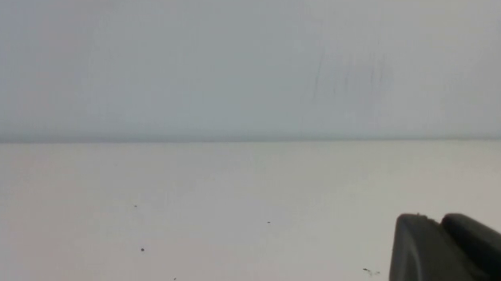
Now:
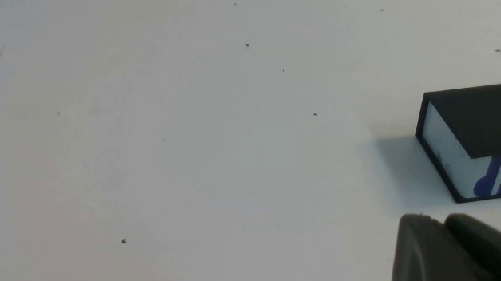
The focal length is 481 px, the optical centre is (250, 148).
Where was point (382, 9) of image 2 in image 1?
[272, 228]
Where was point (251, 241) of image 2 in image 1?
out of view
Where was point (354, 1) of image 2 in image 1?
[248, 219]
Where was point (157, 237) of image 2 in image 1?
out of view
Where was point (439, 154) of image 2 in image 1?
out of view
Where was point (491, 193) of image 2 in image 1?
out of view
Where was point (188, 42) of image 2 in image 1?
[88, 251]
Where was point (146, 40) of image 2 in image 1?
[46, 246]
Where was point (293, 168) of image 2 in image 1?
out of view
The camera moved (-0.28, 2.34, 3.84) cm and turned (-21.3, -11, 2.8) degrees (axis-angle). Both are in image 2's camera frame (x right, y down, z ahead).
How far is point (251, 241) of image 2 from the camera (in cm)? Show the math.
In image 1: out of view, so can't triangulate
Depth ≈ 27.5 cm
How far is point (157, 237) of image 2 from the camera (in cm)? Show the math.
In image 1: out of view, so can't triangulate
Depth ≈ 28.2 cm
